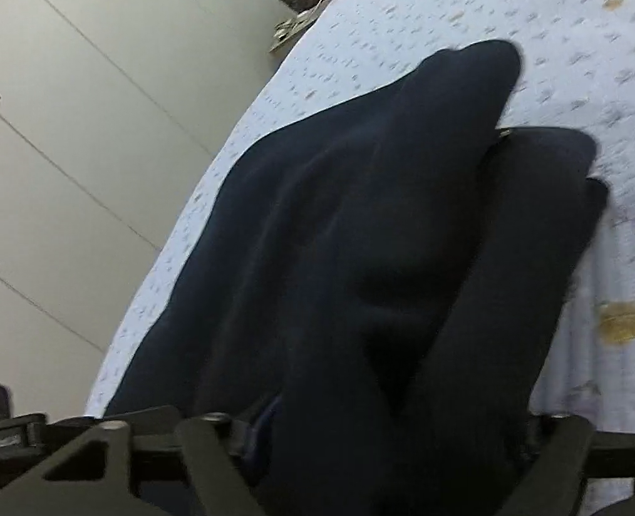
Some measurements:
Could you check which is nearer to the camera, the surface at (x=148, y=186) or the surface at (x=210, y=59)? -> the surface at (x=148, y=186)
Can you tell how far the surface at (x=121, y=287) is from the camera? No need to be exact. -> 1.3 meters
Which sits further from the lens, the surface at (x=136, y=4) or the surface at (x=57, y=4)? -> the surface at (x=136, y=4)
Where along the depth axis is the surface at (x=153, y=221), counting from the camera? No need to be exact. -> 1.4 meters
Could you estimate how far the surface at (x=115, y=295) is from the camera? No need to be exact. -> 1.2 meters
